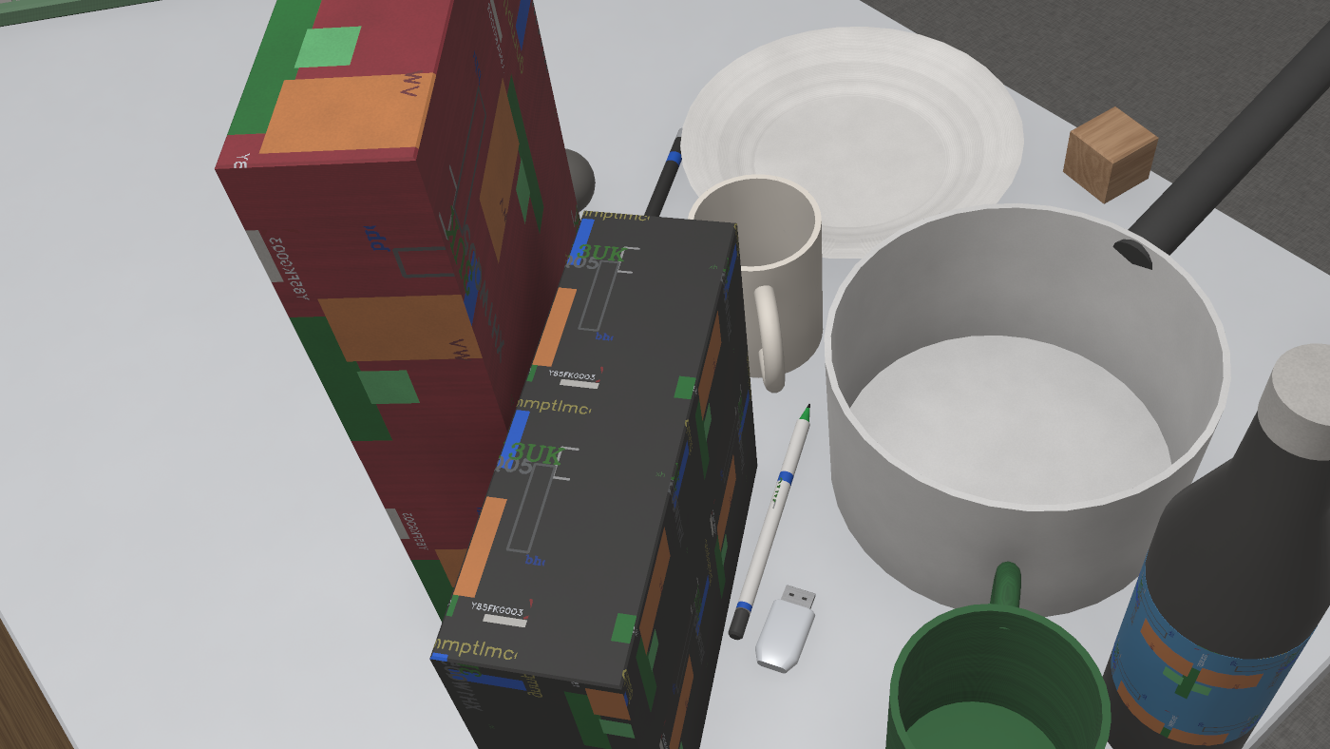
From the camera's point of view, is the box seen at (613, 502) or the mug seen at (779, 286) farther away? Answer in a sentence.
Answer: Comparing the box seen at (613, 502) and the mug seen at (779, 286), the more distant object is the mug.
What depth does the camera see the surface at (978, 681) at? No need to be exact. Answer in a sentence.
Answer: From the viewpoint of this photo, the surface at (978, 681) is 55cm away.
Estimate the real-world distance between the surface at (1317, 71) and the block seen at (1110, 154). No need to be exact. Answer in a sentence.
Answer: Between the surface at (1317, 71) and the block seen at (1110, 154), the distance is 12cm.
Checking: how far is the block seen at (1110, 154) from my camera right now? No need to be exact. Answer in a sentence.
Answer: The distance from the camera to the block seen at (1110, 154) is 72cm.
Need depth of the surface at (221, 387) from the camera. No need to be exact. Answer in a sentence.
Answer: Looking through the camera, the surface at (221, 387) is about 73cm away.
